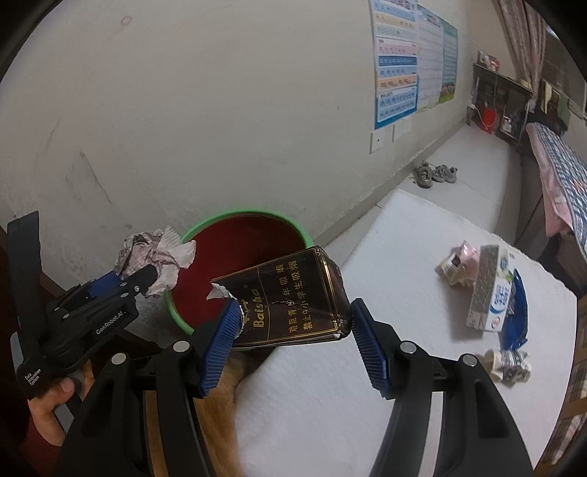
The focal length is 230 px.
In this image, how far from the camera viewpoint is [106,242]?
33.5 cm

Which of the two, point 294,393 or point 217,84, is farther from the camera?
point 217,84

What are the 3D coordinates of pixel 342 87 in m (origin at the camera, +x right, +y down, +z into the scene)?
(0.133, -0.441, 0.499)

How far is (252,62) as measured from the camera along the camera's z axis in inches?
12.82

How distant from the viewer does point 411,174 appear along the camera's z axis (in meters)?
1.121

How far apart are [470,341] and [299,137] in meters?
0.557

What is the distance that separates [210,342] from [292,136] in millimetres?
531

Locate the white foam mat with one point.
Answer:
(367,385)

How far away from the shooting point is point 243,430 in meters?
0.202

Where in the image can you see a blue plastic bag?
(517,323)

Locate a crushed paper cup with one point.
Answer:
(508,363)

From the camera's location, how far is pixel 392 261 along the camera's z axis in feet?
1.042

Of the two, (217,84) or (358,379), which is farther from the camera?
(217,84)

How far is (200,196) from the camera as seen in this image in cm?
44.2

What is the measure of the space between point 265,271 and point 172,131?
35.8 centimetres

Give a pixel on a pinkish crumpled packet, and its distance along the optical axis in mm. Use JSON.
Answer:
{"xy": [459, 262], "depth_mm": 276}

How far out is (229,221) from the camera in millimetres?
403

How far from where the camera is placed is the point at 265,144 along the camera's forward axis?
472mm

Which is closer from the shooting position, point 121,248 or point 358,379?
point 358,379

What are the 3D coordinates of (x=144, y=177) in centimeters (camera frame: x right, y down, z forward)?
(-27.3, -12.9, 33.3)

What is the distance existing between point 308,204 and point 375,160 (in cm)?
37.1
